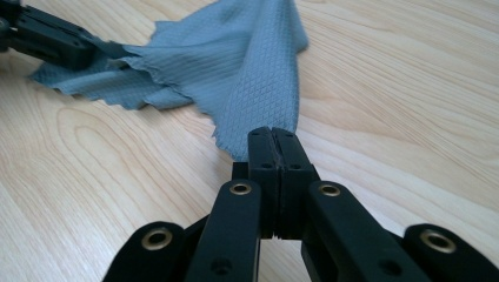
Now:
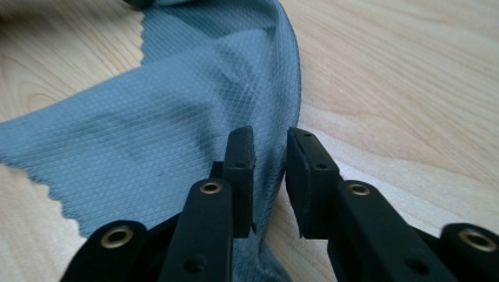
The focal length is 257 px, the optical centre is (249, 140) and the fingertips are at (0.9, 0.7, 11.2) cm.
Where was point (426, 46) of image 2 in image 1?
[377, 48]
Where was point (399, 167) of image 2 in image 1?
[357, 137]
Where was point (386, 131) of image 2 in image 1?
[346, 110]
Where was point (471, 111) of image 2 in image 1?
[412, 95]
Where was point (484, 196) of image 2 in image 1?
[422, 156]
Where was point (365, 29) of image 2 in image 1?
[328, 36]
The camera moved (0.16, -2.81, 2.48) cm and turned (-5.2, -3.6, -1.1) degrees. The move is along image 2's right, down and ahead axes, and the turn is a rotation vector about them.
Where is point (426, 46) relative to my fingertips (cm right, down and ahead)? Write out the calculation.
In image 1: (377, 48)
Lens distortion: small
Corrected for the turn = (377, 48) rotated by (5.2, 3.6, 1.1) degrees = (405, 20)
Parallax in y = 20 - 46 = -26 px
Pixels from centre = 20 - 140 = -120 px
Depth = (focal length * move down - pixels from centre * move ahead) / parallax = (257 * (-2.81) - (-120) * 2.48) / (-26) = (-722.17 - (-297.6)) / (-26) = -424.57 / (-26) = 16.3 cm
Right of the camera ~ 11.4 cm
Down from the camera ~ -6.1 cm
Offset = (right, down, depth) - fingertips = (11.4, -6.1, 16.3) - (0.9, 0.7, 11.2) = (10.5, -6.8, 5.1) cm
Would the fingertips close on that exact spot? no
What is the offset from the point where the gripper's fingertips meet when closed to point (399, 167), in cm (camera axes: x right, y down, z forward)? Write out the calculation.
In image 1: (357, 137)
Lens distortion: small
Corrected for the turn = (357, 137) rotated by (5.2, 3.6, 1.1) degrees = (377, 115)
Parallax in y = 115 - 167 = -52 px
Pixels from centre = 115 - 140 = -25 px
Depth = (focal length * move down - pixels from centre * move ahead) / parallax = (257 * (-2.81) - (-25) * 2.48) / (-52) = (-722.17 - (-62)) / (-52) = -660.17 / (-52) = 12.7 cm
Right of the camera = (x - centre x) * depth / focal length = (399 - 249) * 12.7 / 257 = 7.4 cm
Down from the camera = (y - centre y) * depth / focal length = (167 - 140) * 12.7 / 257 = 1.3 cm
Offset = (right, down, depth) - fingertips = (7.4, 1.3, 12.7) - (0.9, 0.7, 11.2) = (6.5, 0.6, 1.5) cm
Would the fingertips close on that exact spot? no
